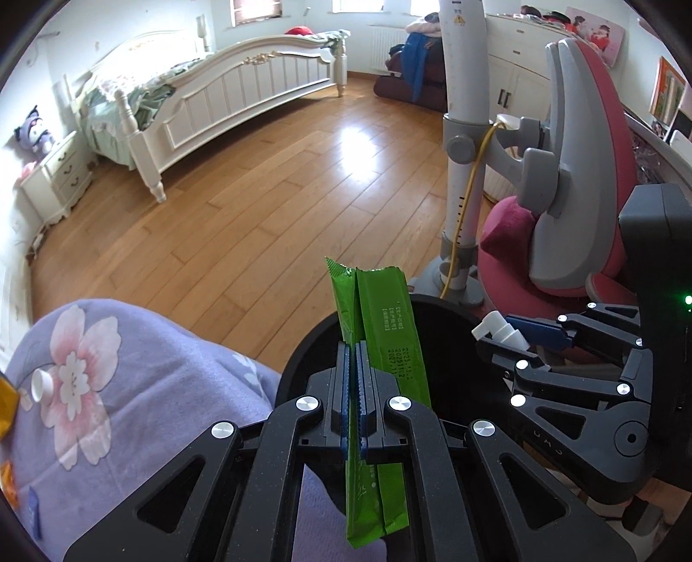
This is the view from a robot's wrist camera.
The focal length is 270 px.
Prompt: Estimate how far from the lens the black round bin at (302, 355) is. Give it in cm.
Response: Approximately 26.9 centimetres.

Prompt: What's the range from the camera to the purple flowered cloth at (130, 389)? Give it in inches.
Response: Approximately 5.4 inches.

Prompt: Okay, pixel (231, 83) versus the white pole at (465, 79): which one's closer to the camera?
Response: The white pole at (465, 79).

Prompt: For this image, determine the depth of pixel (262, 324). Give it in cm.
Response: Approximately 77.5 centimetres.

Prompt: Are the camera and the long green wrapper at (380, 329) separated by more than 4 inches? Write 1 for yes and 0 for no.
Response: 1

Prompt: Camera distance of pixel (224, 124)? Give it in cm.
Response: Approximately 127.5 centimetres.

